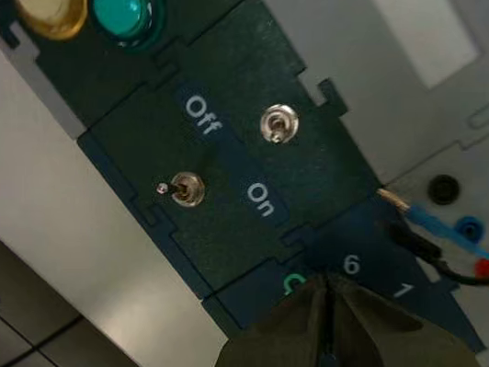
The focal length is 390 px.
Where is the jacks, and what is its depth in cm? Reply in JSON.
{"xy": [442, 189], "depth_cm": 17.5}
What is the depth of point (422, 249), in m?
0.146
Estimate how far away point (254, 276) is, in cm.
19.6
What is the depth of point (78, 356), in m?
0.443
